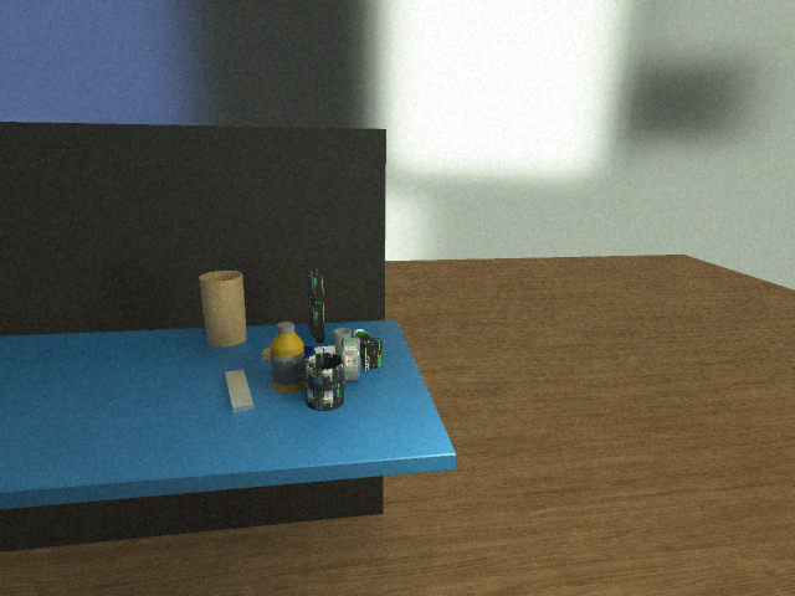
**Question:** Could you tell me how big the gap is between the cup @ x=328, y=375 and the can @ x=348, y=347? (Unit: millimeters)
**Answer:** 16 mm

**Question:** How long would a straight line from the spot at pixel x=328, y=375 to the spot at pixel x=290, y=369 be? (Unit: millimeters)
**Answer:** 100 mm

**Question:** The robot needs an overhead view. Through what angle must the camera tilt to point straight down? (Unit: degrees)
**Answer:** 72°

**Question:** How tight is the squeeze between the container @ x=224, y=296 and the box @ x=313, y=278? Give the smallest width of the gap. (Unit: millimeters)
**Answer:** 145 mm

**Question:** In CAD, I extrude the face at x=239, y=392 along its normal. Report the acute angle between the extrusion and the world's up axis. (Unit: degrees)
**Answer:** 0°

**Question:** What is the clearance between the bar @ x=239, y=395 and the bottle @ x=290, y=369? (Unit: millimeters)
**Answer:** 43 mm

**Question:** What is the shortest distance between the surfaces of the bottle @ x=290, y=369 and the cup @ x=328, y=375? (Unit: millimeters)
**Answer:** 30 mm

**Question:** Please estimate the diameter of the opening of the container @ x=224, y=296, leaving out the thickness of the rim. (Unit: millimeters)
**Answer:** 84 mm

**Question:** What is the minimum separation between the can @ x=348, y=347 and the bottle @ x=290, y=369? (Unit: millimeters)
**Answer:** 70 mm

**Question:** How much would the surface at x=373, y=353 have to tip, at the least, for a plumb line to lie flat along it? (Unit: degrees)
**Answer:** 0°

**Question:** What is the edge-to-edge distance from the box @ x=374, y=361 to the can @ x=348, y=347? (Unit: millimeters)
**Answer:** 11 mm

